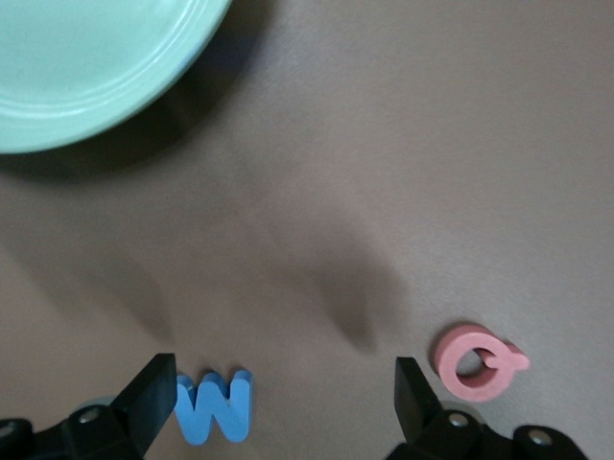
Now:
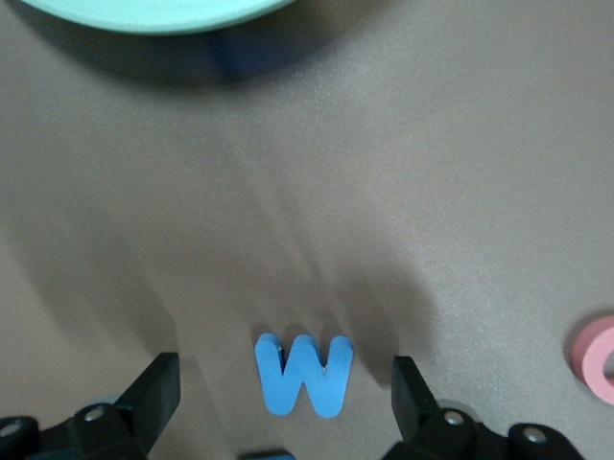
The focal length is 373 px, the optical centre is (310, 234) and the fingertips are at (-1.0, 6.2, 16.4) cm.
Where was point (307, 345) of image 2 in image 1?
[211, 383]
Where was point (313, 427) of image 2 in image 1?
[229, 451]
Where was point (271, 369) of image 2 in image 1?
[183, 407]
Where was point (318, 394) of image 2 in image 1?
[227, 422]
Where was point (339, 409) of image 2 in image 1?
[246, 432]
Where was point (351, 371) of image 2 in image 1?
[251, 399]
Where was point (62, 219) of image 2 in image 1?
out of view
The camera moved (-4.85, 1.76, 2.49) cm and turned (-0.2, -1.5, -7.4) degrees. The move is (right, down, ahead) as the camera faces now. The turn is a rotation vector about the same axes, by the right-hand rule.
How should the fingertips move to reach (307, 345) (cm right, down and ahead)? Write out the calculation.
Match in image 1: (211, 383)
Lens distortion: small
With the camera's turn undone = (211, 383) rotated by (0.2, 1.5, 7.4) degrees = (203, 367)
Parallax in x = 203 - 307 = -104 px
Pixels from centre = 203 - 310 = -107 px
Depth = (focal length * move right - pixels from centre * move ahead) / parallax = (373 * (-4.85) - (-107) * 2.49) / (-104) = (-1809.05 - (-266.43)) / (-104) = -1542.62 / (-104) = 14.8 cm
Right of the camera = (x - centre x) * depth / focal length = (307 - 310) * 14.8 / 373 = -0.1 cm
Down from the camera = (y - centre y) * depth / focal length = (345 - 234) * 14.8 / 373 = 4.4 cm
From the fingertips = (right, down, depth) - fingertips = (-0.1, 4.4, 14.8) - (-1.0, 6.2, 16.4) = (0.9, -1.8, -1.6) cm
Between the fingers? no
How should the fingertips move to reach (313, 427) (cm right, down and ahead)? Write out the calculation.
Match in image 1: (229, 451)
Lens distortion: small
With the camera's turn undone = (229, 451) rotated by (0.2, 1.5, 7.4) degrees = (212, 436)
Parallax in x = 212 - 313 = -101 px
Pixels from centre = 212 - 310 = -98 px
Depth = (focal length * move right - pixels from centre * move ahead) / parallax = (373 * (-4.85) - (-98) * 2.49) / (-101) = (-1809.05 - (-244.02)) / (-101) = -1565.03 / (-101) = 15.5 cm
Right of the camera = (x - centre x) * depth / focal length = (313 - 310) * 15.5 / 373 = 0.1 cm
Down from the camera = (y - centre y) * depth / focal length = (427 - 234) * 15.5 / 373 = 8.0 cm
From the fingertips = (right, down, depth) - fingertips = (0.1, 8.0, 15.5) - (-1.0, 6.2, 16.4) = (1.1, 1.8, -0.9) cm
Between the fingers? no
